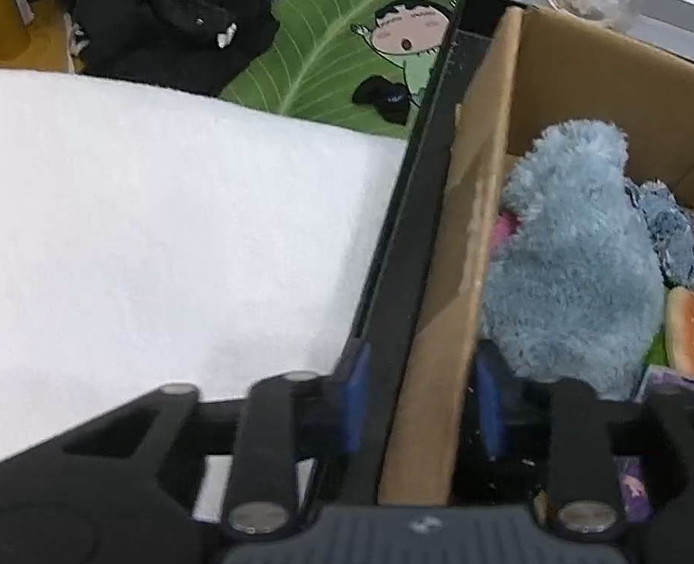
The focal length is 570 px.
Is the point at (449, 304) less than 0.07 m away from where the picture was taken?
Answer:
no
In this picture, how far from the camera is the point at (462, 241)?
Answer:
0.176 m
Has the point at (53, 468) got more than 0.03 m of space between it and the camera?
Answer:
yes
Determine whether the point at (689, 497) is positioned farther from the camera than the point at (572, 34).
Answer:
no
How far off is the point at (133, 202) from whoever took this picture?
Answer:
0.264 m
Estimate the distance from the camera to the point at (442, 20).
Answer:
0.957 m
